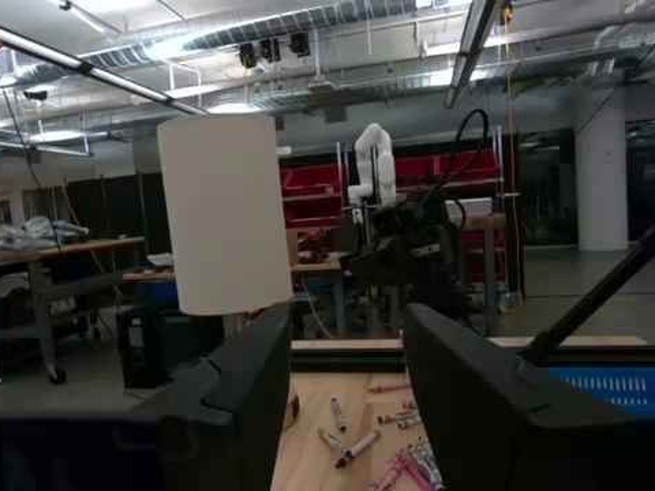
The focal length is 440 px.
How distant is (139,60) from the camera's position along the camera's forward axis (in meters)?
3.949

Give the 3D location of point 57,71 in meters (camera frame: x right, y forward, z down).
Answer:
(-2.459, 3.918, -1.587)

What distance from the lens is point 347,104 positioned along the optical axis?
502.0 cm

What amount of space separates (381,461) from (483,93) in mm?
5090

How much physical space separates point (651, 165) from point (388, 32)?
3.145 metres

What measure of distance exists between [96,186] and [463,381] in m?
4.863

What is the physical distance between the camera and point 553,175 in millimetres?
4902

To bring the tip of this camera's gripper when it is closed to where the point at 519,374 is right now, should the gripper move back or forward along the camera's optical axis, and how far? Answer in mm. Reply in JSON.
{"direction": "back", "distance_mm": 39}

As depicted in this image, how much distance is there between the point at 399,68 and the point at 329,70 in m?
0.752

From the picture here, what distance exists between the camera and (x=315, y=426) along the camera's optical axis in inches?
23.11

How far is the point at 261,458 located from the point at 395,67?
5.055 metres

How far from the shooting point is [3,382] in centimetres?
319.8

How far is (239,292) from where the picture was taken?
0.551m

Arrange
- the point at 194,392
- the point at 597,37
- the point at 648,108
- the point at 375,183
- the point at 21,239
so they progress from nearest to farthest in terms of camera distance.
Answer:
1. the point at 194,392
2. the point at 375,183
3. the point at 21,239
4. the point at 597,37
5. the point at 648,108

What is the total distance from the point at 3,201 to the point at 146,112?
5.588 ft

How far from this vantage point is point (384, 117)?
5013 mm

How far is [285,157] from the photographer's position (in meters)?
4.599

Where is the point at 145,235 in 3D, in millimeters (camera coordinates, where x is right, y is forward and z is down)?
(-1760, 4196, -98)

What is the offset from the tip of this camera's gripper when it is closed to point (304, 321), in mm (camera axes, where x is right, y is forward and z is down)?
(-181, 3259, 557)

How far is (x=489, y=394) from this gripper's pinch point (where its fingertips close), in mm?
46

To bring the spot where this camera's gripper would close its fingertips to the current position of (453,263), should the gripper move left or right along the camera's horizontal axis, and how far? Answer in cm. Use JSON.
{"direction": "right", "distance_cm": 16.4}

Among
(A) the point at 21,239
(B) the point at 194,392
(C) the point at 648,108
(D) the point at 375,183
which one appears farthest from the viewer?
(C) the point at 648,108

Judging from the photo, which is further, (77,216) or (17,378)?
(77,216)

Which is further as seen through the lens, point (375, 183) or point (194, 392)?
point (375, 183)

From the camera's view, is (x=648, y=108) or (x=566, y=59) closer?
(x=566, y=59)

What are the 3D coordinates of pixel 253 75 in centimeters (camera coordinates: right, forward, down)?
(-79.0, 465.1, -179.5)

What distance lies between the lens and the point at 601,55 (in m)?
4.373
